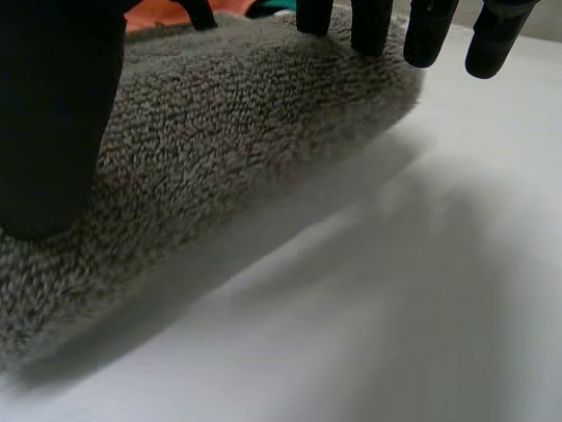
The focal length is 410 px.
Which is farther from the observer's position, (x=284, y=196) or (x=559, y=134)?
(x=559, y=134)

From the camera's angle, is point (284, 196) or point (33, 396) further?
point (284, 196)

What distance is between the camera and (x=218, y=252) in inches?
6.49

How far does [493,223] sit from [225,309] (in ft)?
0.402

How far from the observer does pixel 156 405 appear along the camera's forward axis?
4.50 inches

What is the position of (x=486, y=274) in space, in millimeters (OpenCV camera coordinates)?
(78, 24, 152)

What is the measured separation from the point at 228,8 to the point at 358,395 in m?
0.475

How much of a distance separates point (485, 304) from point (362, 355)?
5.0cm

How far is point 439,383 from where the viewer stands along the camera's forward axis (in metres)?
0.116

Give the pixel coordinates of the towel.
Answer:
(224,134)

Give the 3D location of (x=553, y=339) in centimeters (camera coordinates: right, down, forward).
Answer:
(8.6, 4.1, 12.7)

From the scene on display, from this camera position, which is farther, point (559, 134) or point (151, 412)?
point (559, 134)

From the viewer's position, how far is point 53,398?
117mm

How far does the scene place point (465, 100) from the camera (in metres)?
0.310

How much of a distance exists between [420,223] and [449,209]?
0.066ft

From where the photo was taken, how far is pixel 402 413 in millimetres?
110

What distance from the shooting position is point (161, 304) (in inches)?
5.65

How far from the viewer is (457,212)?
0.608ft
